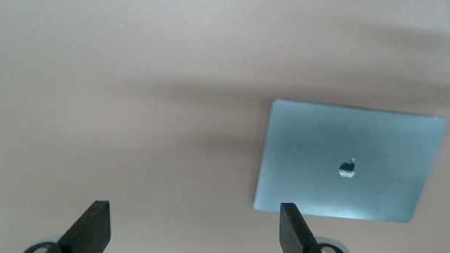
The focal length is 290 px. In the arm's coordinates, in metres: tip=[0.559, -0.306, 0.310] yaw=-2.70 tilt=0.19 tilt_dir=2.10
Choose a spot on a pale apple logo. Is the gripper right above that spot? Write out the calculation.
Pale apple logo: at (347, 168)
Where the gripper would land: (203, 83)
Gap right in the image ~ 0.247 m
Gap up in the image ~ -0.156 m
Image right, in the arm's axes = (cos(yaw), sin(yaw)) = (cos(-2.70), sin(-2.70)) = (-0.904, -0.427)
Image up, in the arm's axes = (-sin(yaw), cos(yaw)) = (0.427, -0.904)
Move = gap right * image right + gap up * image up = 0.247 * (-0.904, -0.427) + (-0.156) * (0.427, -0.904) = (-0.290, 0.036) m
Goal = tip + move = (0.559, -0.306) + (-0.290, 0.036) = (0.269, -0.270) m
Distance to move = sqrt((-0.290)**2 + 0.036**2) = 0.292 m
Lined up (within 0.02 m)? 0.292 >= 0.02, so no
